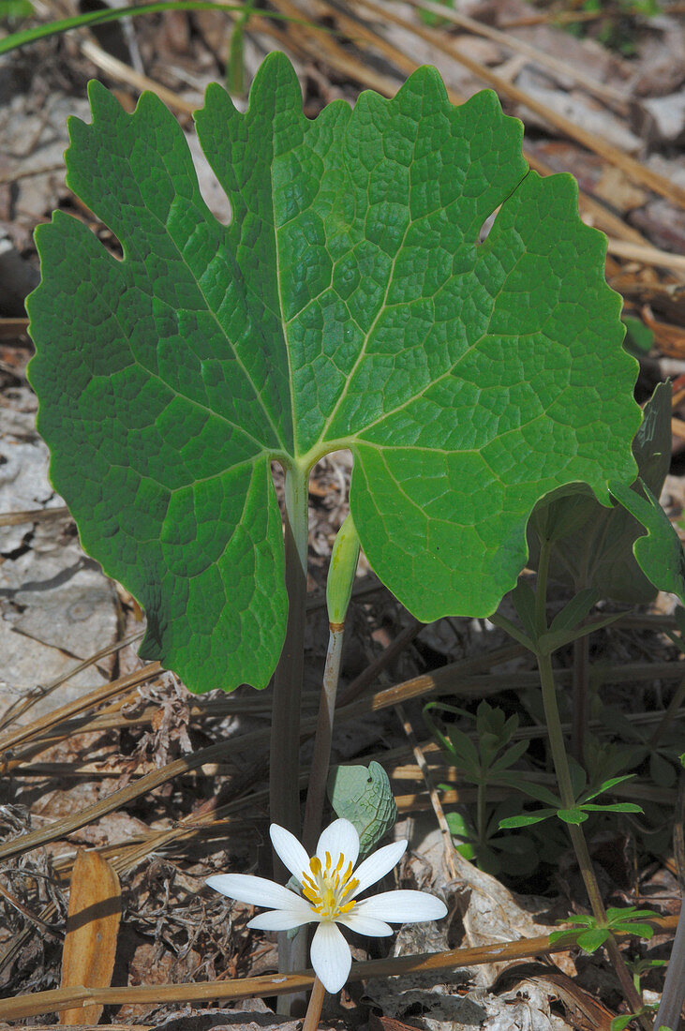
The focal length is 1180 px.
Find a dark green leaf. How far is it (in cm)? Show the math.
Location: (604, 528)
Edges: (556, 646), (668, 385)
Size in pixels = sqrt((668 - 556)^2 + (646 - 385)^2) = 284 px
True size ≈ 6.6 cm
Depth = focal length * true size / size in pixels = 1180 * 6.6 / 284 = 27.4 cm
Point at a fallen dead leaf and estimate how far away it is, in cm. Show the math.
Location: (91, 932)
Edges: (82, 1023), (96, 854)
Size in pixels = sqrt((96 - 82)^2 + (1023 - 854)^2) = 170 px
True size ≈ 3.9 cm
Depth = focal length * true size / size in pixels = 1180 * 3.9 / 170 = 27.1 cm
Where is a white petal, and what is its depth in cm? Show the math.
Location: (255, 890)
Edges: (207, 878), (301, 903)
Size in pixels = sqrt((301 - 207)^2 + (903 - 878)^2) = 97 px
True size ≈ 1.8 cm
Depth = focal length * true size / size in pixels = 1180 * 1.8 / 97 = 21.9 cm
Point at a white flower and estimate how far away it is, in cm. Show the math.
Location: (331, 896)
Edges: (207, 882), (446, 910)
Size in pixels = sqrt((446 - 207)^2 + (910 - 882)^2) = 241 px
True size ≈ 4.6 cm
Depth = focal length * true size / size in pixels = 1180 * 4.6 / 241 = 22.5 cm
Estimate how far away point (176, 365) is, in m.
0.247
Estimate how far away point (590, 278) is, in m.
0.238
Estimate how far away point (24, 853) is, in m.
0.276
